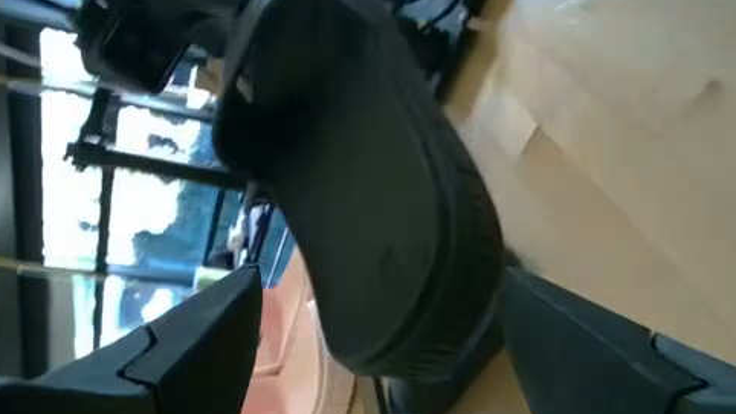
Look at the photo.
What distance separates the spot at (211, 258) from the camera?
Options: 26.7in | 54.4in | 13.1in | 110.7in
110.7in

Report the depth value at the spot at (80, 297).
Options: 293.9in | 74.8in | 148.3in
148.3in

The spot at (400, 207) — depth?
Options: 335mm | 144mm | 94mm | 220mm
144mm

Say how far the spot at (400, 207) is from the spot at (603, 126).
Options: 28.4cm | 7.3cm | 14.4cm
28.4cm

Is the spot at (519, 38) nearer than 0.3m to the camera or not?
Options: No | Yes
No

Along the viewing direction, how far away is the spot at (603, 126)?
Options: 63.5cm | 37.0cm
37.0cm

